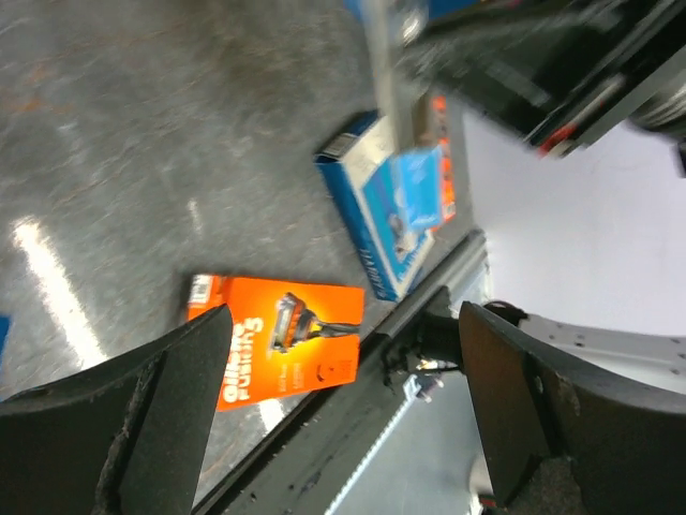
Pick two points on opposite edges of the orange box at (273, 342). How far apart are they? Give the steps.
Physical span ~ 9.7 cm
Edge pixels: (270, 397), (277, 281)
Span in the image = sqrt((277 - 270)**2 + (397 - 281)**2) = 116 px
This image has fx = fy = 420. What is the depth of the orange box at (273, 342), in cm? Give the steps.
Distance = focal length * physical span / span in the image = 420 * 9.7 / 116 = 35.1 cm
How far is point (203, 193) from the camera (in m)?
0.312
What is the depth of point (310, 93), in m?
0.400
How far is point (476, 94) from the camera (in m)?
0.209
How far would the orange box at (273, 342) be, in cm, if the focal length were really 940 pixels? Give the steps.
Distance = focal length * physical span / span in the image = 940 * 9.7 / 116 = 78.6 cm
